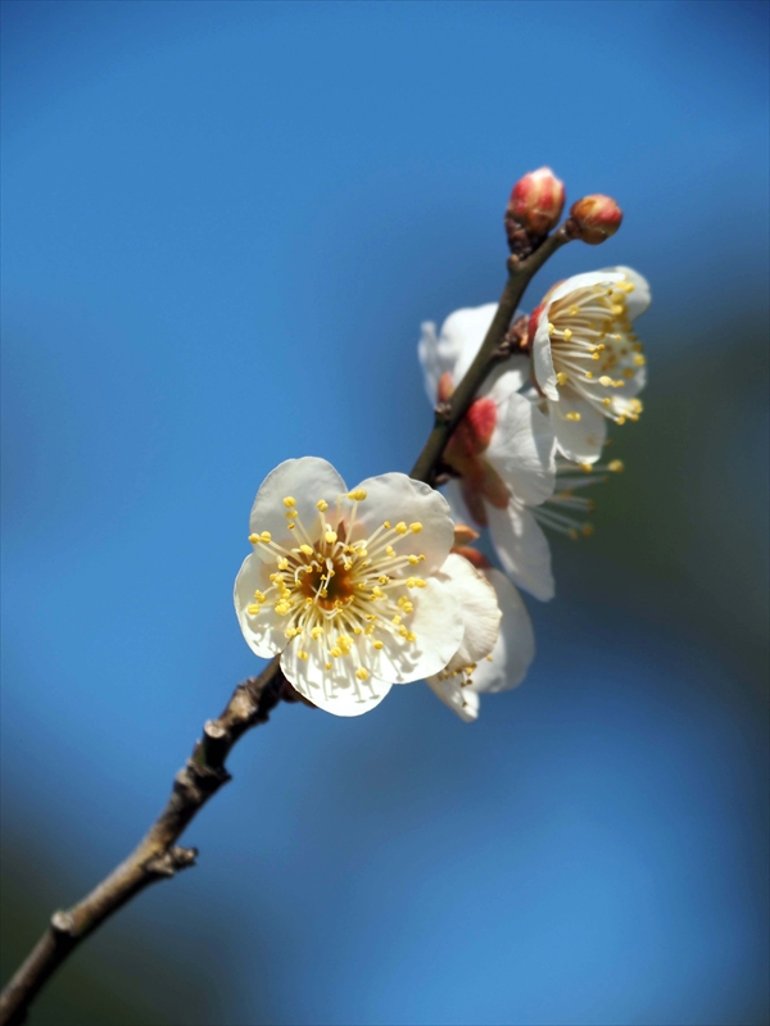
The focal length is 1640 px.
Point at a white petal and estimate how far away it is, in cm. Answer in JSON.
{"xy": [507, 641], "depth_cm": 16.5}
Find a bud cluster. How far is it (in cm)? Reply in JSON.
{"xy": [548, 212], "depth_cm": 15.9}
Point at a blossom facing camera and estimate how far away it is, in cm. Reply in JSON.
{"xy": [349, 582], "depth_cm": 15.9}
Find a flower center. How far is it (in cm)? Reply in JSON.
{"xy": [339, 584], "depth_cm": 15.9}
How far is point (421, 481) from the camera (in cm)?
15.0
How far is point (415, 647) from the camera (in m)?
0.153
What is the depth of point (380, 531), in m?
0.155
